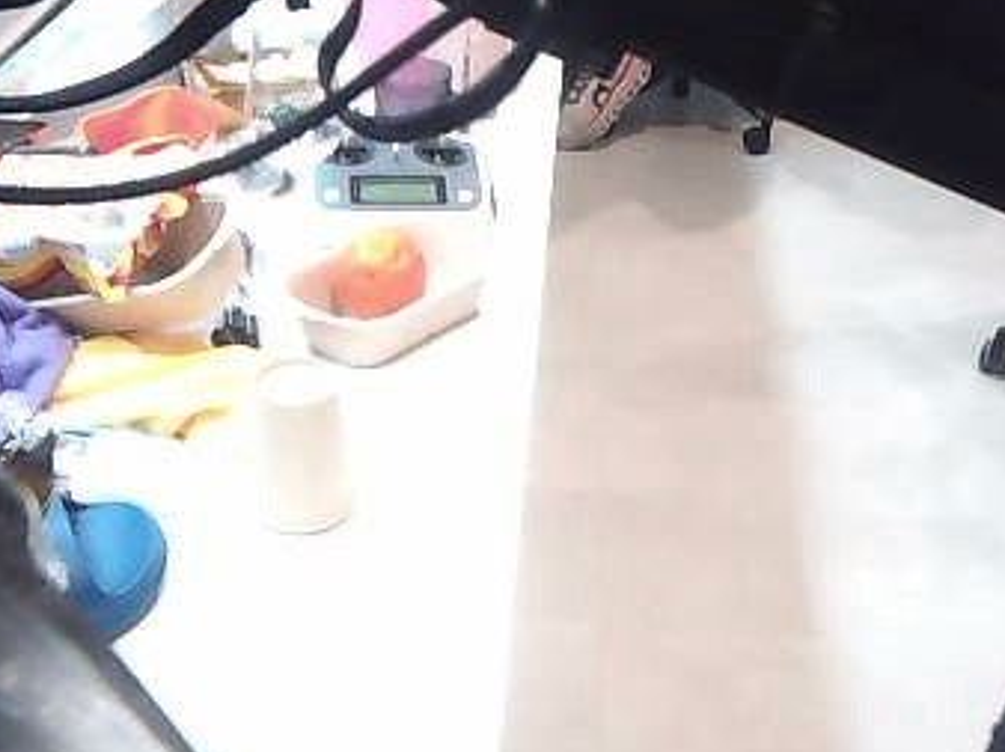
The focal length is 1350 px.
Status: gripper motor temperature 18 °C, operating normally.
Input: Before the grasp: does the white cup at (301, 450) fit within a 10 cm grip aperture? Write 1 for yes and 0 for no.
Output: 1
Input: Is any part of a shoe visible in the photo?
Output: Yes, part of a shoe is visible near the top of the photo.
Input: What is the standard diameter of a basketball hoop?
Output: 18 inches (about 46 cm)
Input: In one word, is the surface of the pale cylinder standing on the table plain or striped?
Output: Plain
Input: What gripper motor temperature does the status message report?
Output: The reported gripper motor temperature is 18 °C.
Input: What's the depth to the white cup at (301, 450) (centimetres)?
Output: Estimated at 85.0 cm.
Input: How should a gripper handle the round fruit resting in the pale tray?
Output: It should grasp the fruit gently around its sides to avoid bruising it.
